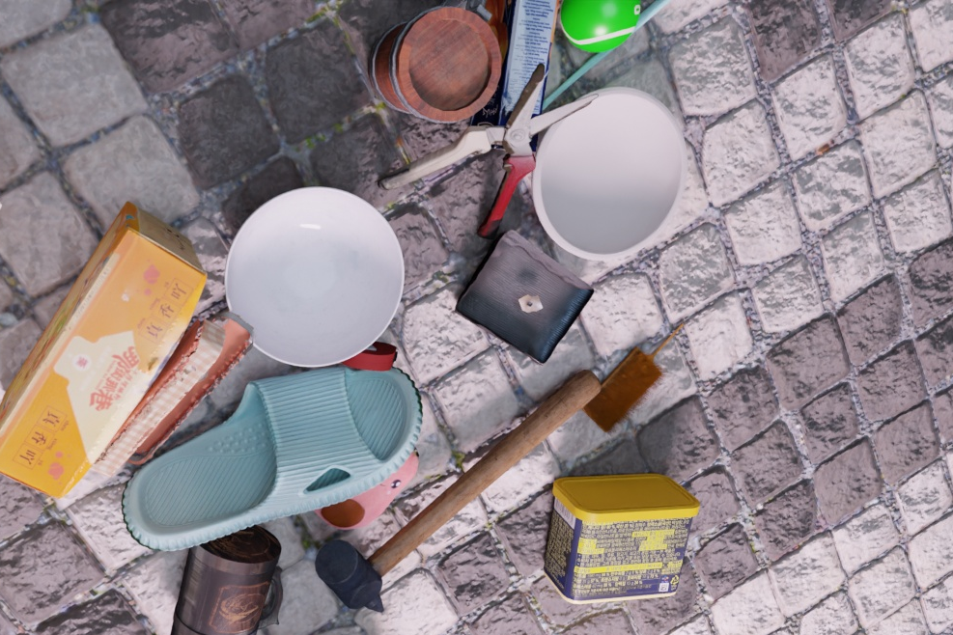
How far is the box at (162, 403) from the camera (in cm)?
70.6
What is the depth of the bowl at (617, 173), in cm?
79.0
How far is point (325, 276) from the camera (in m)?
0.692
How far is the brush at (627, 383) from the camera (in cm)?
87.6
